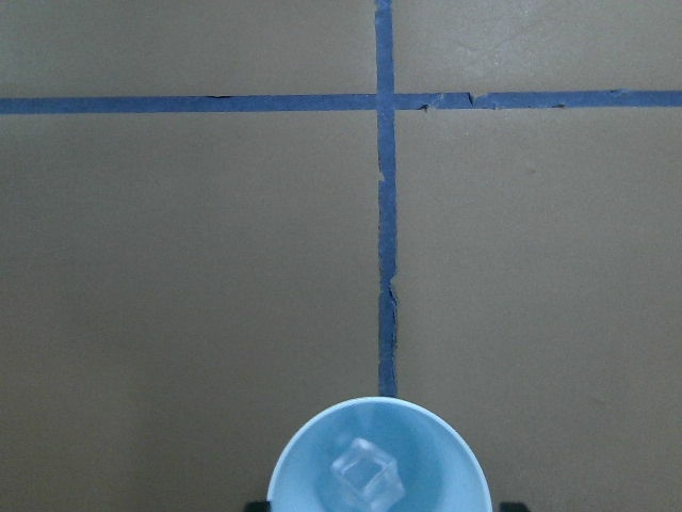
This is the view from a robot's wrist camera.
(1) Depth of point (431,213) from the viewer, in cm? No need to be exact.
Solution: ~27 cm
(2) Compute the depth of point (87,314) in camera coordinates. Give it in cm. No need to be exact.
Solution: ~27 cm
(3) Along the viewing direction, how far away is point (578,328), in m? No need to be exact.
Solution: ~0.26 m
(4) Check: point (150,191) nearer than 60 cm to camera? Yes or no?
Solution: Yes
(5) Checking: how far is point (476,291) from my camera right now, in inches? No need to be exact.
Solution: ~10 in
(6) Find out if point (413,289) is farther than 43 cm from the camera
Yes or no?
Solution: No
